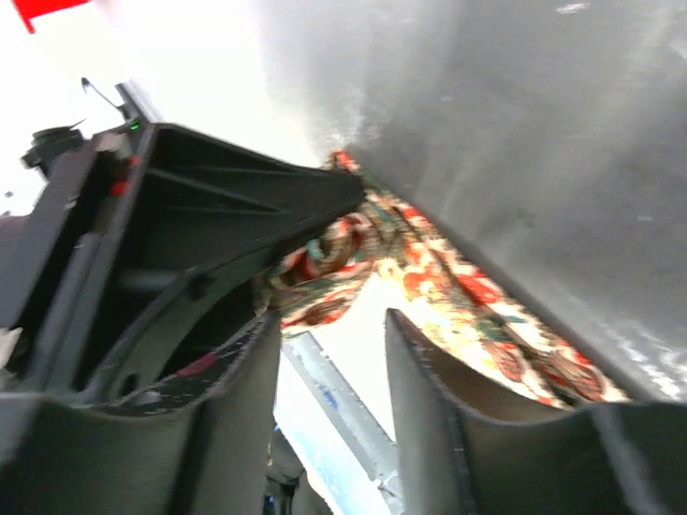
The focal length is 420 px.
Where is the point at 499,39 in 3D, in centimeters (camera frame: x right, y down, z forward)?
(3.6, -5.1, 9.6)

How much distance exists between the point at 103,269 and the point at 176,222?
35 mm

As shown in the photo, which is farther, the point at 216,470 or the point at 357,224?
the point at 357,224

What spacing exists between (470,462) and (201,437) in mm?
38

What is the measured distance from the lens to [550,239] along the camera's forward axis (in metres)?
0.110

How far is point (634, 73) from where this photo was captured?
77mm

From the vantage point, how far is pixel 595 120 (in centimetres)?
8.7

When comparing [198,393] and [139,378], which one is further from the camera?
[139,378]

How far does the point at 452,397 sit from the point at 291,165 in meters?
0.113

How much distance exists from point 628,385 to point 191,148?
156 mm

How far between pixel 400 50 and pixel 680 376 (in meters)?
0.111

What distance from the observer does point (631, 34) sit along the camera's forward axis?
2.95 inches

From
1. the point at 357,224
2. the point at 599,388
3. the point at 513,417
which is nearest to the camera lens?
the point at 513,417

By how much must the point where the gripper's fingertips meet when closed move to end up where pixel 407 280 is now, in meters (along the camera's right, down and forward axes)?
(0.029, -0.012, 0.018)

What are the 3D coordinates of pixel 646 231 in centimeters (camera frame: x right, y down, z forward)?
(6.4, -0.6, 8.8)

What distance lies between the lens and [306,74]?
0.171 metres

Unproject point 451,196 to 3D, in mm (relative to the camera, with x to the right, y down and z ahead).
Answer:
(34, -20, 134)

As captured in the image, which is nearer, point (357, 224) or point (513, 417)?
point (513, 417)

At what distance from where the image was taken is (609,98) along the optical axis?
83mm

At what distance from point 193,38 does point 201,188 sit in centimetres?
17.2

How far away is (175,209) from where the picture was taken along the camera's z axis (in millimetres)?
142

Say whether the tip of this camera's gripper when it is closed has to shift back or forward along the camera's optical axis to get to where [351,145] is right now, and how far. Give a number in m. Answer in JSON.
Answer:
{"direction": "forward", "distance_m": 0.019}

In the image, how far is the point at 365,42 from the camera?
134 mm

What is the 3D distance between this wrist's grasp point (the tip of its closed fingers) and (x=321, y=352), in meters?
0.206

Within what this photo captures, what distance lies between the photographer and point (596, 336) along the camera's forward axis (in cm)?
11.2

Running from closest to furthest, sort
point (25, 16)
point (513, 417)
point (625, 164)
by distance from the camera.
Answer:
point (513, 417) < point (625, 164) < point (25, 16)

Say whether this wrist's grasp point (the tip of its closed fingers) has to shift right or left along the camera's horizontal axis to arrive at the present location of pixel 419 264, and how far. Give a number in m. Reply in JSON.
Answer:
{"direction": "right", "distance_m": 0.032}
